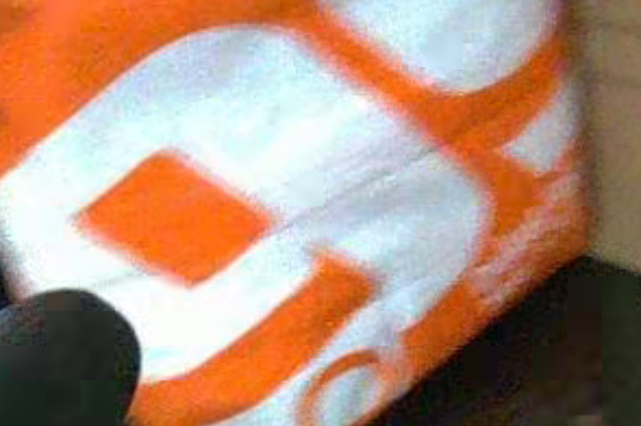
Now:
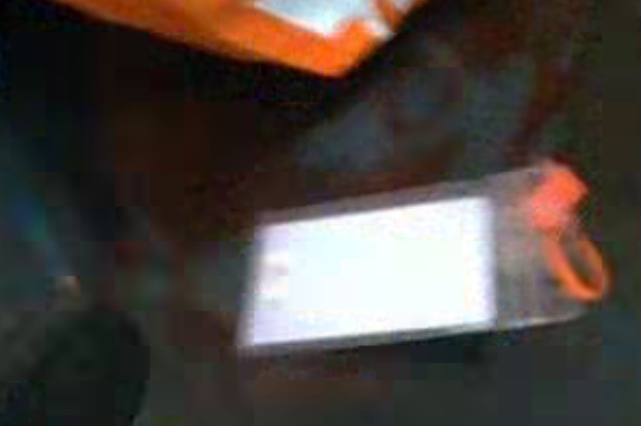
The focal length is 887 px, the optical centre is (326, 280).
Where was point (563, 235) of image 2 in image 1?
out of view
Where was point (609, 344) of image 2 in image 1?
out of view
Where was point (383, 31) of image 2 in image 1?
out of view
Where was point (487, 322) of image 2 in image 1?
out of view
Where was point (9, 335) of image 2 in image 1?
on the gripper
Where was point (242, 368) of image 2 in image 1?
out of view
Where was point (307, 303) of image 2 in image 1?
out of view
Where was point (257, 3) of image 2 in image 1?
out of view
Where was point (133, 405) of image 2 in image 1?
on the gripper
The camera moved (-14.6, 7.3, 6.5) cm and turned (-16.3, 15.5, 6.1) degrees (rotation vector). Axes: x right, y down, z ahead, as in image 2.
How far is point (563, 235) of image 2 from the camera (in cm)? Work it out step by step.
In image 1: out of view, so can't triangulate
Depth by eye ≈ 29.7 cm
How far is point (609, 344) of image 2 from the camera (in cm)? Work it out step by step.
In image 1: out of view, so can't triangulate
Depth by eye ≈ 28.3 cm
